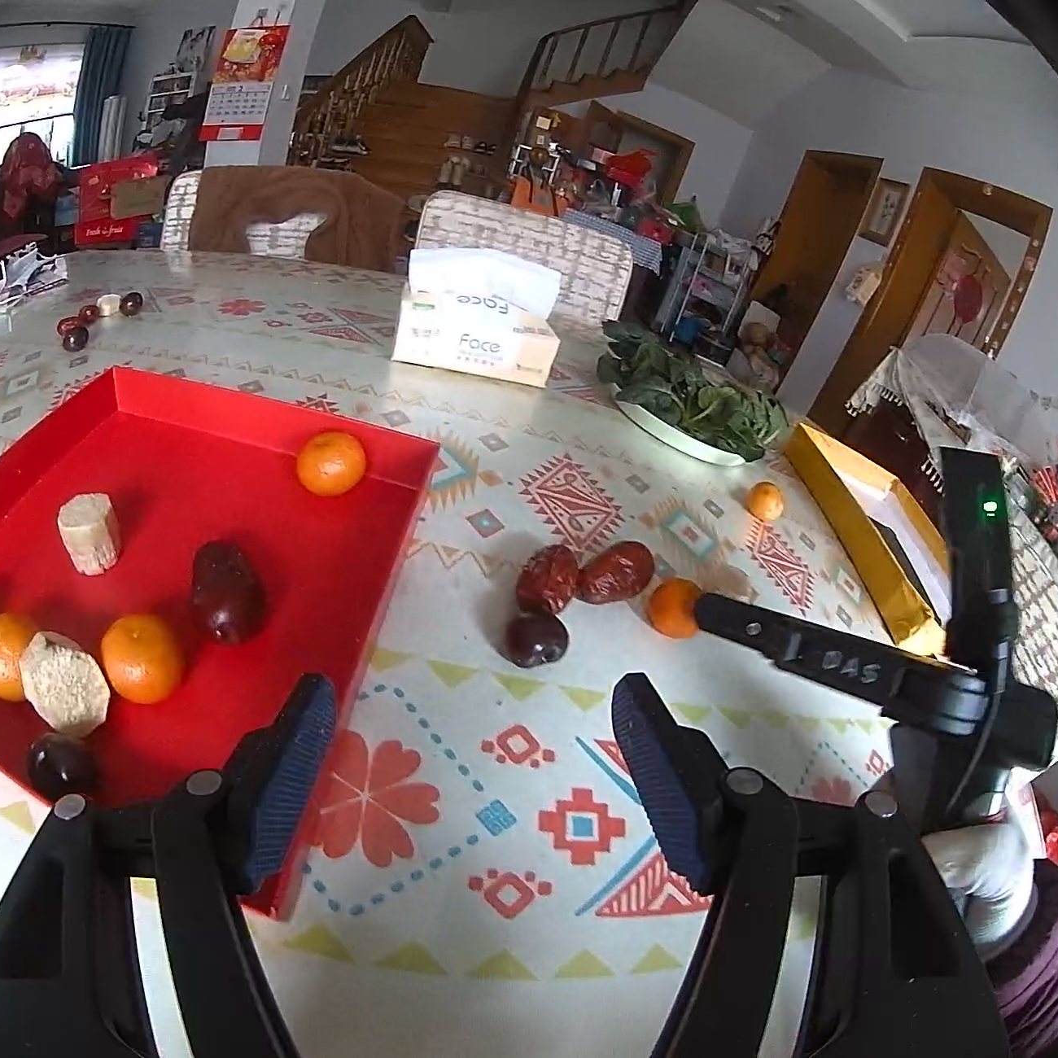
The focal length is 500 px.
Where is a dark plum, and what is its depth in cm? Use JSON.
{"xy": [535, 639], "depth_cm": 21.1}
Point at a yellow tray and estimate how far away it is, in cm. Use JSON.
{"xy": [859, 529], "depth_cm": 38.2}
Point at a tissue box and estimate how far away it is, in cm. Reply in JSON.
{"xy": [477, 330], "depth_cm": 38.9}
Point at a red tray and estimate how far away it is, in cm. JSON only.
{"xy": [281, 651], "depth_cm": 19.4}
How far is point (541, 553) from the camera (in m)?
0.246
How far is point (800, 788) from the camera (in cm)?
20.3
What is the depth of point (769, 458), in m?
0.497
